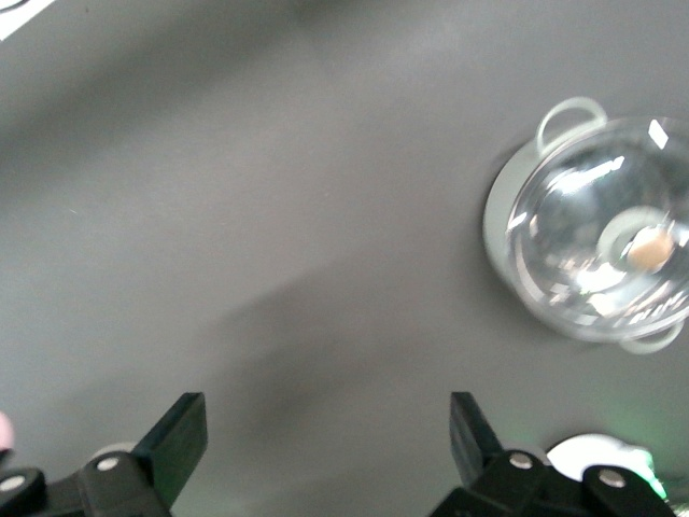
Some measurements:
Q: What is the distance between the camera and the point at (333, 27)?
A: roughly 53.8 cm
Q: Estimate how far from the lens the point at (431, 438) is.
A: roughly 69.7 cm
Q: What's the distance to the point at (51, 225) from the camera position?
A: roughly 65.9 cm
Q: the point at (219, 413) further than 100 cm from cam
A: nope
